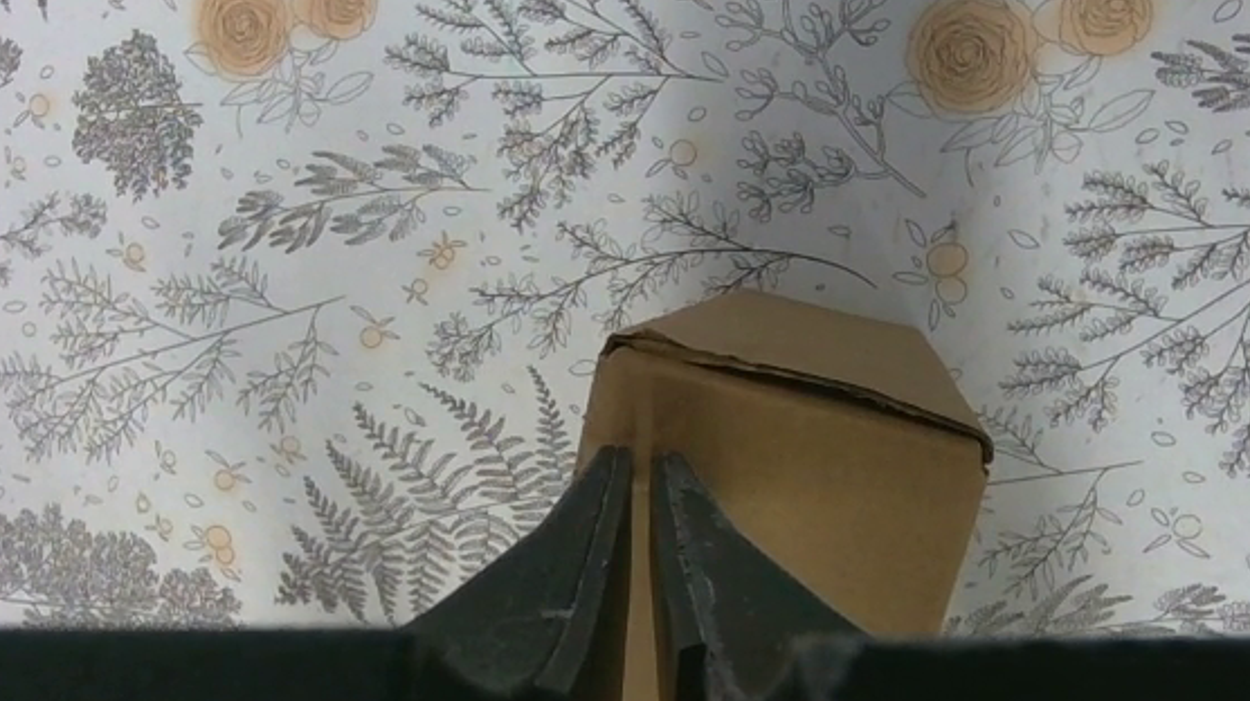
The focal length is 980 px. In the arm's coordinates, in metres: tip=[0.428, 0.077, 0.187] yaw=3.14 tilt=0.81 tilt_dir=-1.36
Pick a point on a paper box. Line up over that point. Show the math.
Paper box: at (819, 479)
Spot straight below the gripper: (645, 469)
Error right in the picture ≈ 0.027 m
Error up in the picture ≈ -0.001 m
Picture right, in the arm's axes = (cos(yaw), sin(yaw)) = (cos(3.14), sin(3.14)) = (-1.000, 0.002)
Picture up, in the arm's axes = (-sin(yaw), cos(yaw)) = (-0.002, -1.000)
Move = error right * picture right + error up * picture up = 0.027 * (-1.000, 0.002) + (-0.001) * (-0.002, -1.000) = (-0.027, 0.001) m
Goal = tip + move = (0.428, 0.077) + (-0.027, 0.001) = (0.401, 0.078) m
Distance to move = sqrt((-0.027)^2 + 0.001^2) = 0.027 m
Lined up before moving (within 0.02 m)? 0.027 >= 0.02, so no
